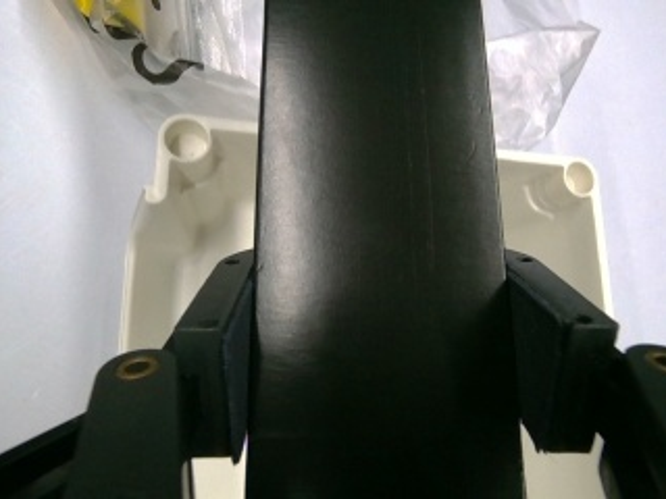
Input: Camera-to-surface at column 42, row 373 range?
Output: approximately 21.5 cm
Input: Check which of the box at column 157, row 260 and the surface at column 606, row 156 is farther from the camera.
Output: the surface at column 606, row 156
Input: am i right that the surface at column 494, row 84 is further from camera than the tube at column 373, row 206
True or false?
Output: true
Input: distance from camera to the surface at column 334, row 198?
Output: approximately 8.7 cm
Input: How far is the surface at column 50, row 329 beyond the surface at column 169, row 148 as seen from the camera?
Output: approximately 5.2 cm
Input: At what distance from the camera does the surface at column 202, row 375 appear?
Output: approximately 6.7 cm
